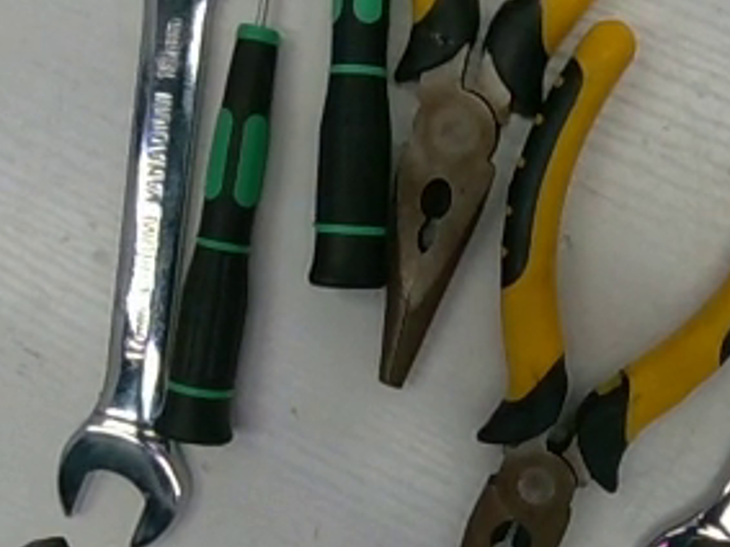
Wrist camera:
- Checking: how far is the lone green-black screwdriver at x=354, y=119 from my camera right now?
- 23.2 centimetres
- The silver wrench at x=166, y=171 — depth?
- 25.0 centimetres
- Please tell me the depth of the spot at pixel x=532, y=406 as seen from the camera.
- 23.1 centimetres
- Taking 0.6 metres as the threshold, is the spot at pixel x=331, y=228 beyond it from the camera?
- nope
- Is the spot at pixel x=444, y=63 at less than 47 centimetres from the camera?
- yep
